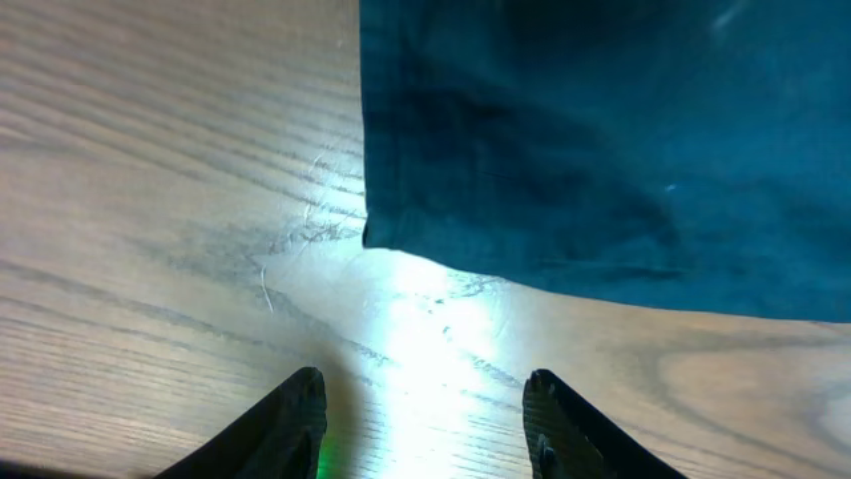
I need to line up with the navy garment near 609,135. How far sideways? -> Right: 0.071 metres.
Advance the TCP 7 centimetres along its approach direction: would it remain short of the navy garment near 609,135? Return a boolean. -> True
